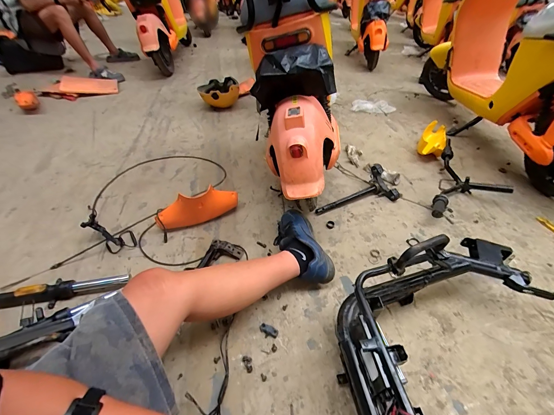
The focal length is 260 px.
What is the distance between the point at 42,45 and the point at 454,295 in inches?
100.91

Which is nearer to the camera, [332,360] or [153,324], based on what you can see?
[153,324]

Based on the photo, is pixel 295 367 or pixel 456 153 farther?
pixel 456 153

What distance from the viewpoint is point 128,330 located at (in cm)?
43.4

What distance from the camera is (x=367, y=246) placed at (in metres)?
0.923

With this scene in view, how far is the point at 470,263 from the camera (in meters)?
0.736

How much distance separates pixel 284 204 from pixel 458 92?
1487 mm

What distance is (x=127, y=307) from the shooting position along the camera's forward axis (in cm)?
45.4

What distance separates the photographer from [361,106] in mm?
1817

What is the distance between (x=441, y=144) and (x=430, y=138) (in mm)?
161

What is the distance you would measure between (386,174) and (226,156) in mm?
772

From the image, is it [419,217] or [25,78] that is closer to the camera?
[419,217]

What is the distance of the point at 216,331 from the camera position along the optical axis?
67.5 cm

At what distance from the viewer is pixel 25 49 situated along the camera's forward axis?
1.687 metres

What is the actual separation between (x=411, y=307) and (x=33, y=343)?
952mm

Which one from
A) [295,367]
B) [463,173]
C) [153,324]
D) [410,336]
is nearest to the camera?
[153,324]

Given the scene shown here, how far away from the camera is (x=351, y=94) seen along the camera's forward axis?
79.84 inches

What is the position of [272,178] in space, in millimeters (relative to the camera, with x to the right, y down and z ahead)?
(-21, -128, 1151)

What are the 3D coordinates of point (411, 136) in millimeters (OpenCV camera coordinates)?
(816, -433, 1573)

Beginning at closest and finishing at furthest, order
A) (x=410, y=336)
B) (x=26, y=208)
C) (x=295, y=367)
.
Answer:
(x=295, y=367) → (x=410, y=336) → (x=26, y=208)

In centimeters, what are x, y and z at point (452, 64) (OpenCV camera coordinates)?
(113.9, -93.3, 168.1)

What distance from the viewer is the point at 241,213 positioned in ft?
3.304

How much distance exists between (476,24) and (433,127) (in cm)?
69.6
